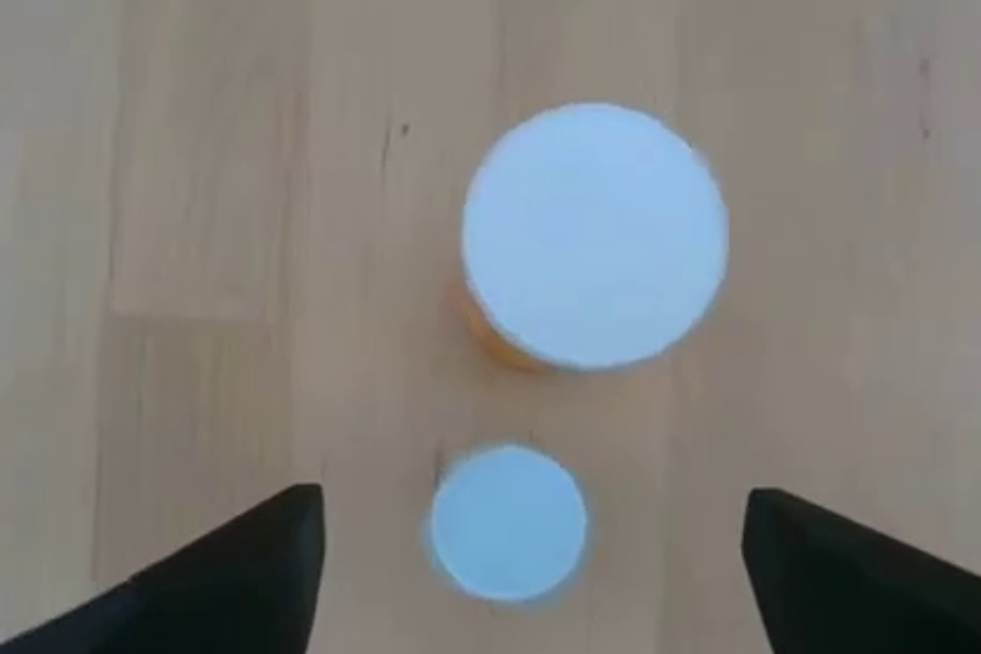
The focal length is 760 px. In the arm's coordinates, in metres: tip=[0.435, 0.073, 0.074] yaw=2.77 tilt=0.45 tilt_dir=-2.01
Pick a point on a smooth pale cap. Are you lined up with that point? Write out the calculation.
Smooth pale cap: pixel (594, 217)
Where the gripper would land: (525, 517)
Offset right in the image ≈ 0.012 m
Offset up in the image ≈ 0.050 m
Image right, in the arm's axes = (cos(yaw), sin(yaw)) = (cos(2.77), sin(2.77)) = (-0.932, 0.363)
Image up, in the arm's axes = (-sin(yaw), cos(yaw)) = (-0.363, -0.932)
Move = offset right · image right + offset up · image up = 0.012 · (-0.932, 0.363) + 0.050 · (-0.363, -0.932) = (-0.029, -0.042) m
Goal = tip + move = (0.435, 0.073) + (-0.029, -0.042) = (0.406, 0.031) m
Distance to move = √((-0.029)² + (-0.042)²) = 0.051 m
Lined up (within 0.02 m)? 0.051 ≥ 0.02, so no
